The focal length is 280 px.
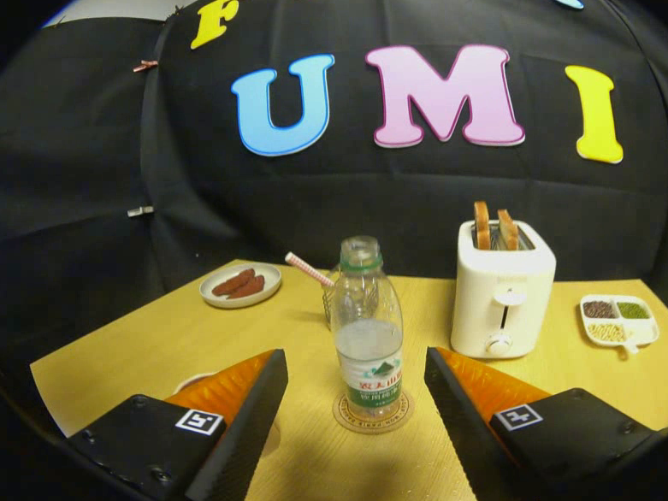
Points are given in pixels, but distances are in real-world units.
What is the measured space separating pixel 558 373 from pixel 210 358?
0.512 meters

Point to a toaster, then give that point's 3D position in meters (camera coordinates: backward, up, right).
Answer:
(501, 289), at (-0.255, -0.049, 0.175)

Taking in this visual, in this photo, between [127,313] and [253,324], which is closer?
[253,324]

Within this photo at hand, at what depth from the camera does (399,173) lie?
23.04 inches

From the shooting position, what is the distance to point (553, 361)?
27.4 centimetres

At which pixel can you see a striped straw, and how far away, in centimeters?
(308, 268), 38.5 centimeters

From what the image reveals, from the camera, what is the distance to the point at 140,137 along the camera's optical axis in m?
0.813

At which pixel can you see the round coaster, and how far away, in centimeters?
(373, 415), 22.9 centimeters

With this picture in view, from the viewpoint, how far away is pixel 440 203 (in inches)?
22.61

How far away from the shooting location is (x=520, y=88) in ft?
1.335

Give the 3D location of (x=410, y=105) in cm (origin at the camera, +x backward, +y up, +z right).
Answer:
(-51.5, 36.0, 16.1)

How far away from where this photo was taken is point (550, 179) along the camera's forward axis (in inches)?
18.05

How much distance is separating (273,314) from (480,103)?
2.141 feet

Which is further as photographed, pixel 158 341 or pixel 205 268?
pixel 205 268

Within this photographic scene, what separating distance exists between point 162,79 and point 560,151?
1344 mm

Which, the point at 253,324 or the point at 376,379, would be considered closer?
the point at 376,379

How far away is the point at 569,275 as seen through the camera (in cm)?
51.0

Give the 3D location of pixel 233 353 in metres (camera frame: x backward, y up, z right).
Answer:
(-0.395, -0.186, -0.161)

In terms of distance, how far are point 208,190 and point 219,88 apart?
38.3 cm

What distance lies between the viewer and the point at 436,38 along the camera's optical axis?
0.425 m

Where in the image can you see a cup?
(328, 303)

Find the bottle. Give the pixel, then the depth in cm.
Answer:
(366, 332), 18.7 cm
